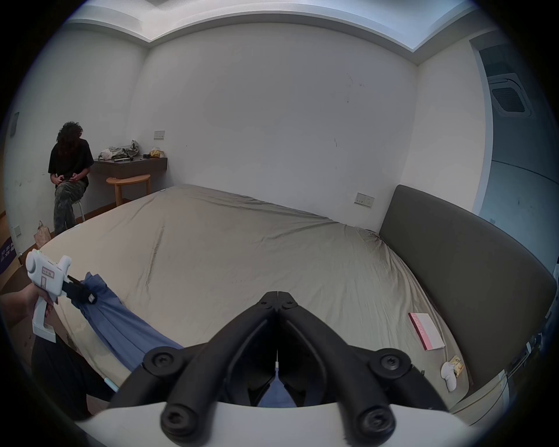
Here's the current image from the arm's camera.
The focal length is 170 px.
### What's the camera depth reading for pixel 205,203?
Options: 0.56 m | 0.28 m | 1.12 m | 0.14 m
1.12 m

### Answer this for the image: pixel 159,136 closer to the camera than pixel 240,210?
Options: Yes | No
No

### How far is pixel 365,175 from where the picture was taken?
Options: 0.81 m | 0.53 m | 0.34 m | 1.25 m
1.25 m

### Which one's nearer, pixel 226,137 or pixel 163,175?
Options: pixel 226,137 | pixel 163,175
pixel 226,137

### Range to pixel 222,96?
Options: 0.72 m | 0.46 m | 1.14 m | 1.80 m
1.14 m

